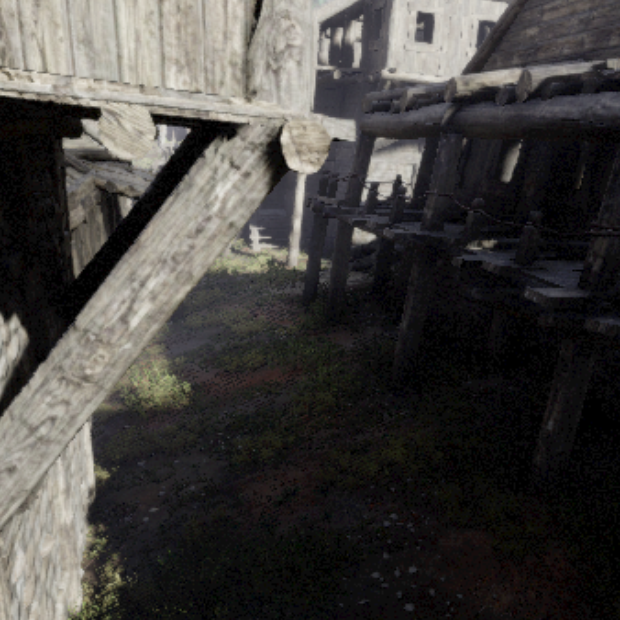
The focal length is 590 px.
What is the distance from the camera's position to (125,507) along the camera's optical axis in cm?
899

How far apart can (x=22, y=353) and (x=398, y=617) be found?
4.71 metres

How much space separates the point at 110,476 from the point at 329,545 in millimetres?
4681

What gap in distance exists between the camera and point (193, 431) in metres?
11.1

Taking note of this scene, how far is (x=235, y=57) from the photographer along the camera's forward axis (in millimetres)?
3516

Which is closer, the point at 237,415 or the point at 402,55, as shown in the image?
the point at 237,415

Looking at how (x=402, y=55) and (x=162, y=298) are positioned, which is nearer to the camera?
(x=162, y=298)

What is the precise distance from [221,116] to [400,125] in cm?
991

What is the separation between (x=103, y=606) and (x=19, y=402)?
4564mm

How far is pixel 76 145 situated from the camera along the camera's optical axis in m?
24.7

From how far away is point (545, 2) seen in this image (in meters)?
12.2

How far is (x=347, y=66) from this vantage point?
25.1 m

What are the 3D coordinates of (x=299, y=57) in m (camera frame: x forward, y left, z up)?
(3.52, 0.06, 1.44)

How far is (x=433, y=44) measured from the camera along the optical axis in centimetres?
2112

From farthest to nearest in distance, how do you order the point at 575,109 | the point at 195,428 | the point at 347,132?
1. the point at 195,428
2. the point at 575,109
3. the point at 347,132

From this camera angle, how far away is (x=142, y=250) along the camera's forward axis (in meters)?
3.65

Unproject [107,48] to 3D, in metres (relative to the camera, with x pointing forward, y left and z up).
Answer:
(3.35, 1.11, 1.41)

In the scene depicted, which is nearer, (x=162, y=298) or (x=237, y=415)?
(x=162, y=298)

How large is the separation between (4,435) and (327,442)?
6.64 m

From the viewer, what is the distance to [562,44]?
1171 cm

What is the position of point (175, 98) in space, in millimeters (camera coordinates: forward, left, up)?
(3384, 749, 1162)

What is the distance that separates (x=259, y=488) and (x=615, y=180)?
21.1 ft

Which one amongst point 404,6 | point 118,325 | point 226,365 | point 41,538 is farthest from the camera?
point 404,6
